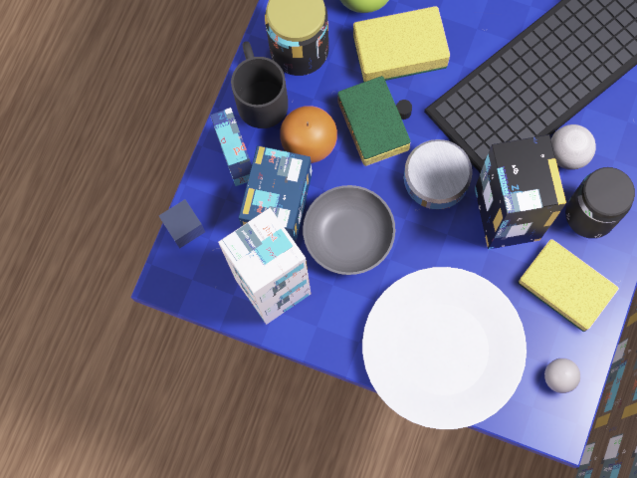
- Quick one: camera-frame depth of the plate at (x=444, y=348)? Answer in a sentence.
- The plate at (x=444, y=348) is at a depth of 1.34 m.
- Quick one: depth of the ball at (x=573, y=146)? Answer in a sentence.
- The ball at (x=573, y=146) is at a depth of 1.35 m.
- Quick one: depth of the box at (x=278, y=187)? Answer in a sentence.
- The box at (x=278, y=187) is at a depth of 1.33 m.
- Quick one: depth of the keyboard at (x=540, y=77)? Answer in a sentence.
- The keyboard at (x=540, y=77) is at a depth of 1.42 m.
